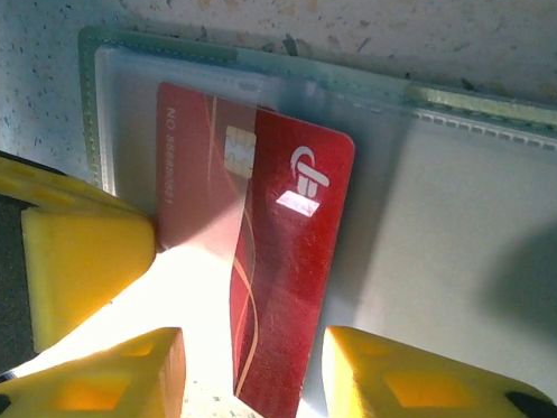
how far forward along the gripper's axis is the half-drawn red credit card at (x=290, y=249) relative to the finger tips
[centimetres] Tell me briefly. Answer: 1.5 centimeters in the pointing direction.
What would it take, sideways and vertically, for the arm to point at the half-drawn red credit card at (x=290, y=249) in centimetres? Reply in plain English. Answer: Needs 0.9 centimeters right and 1.5 centimeters up to point at the half-drawn red credit card at (x=290, y=249).
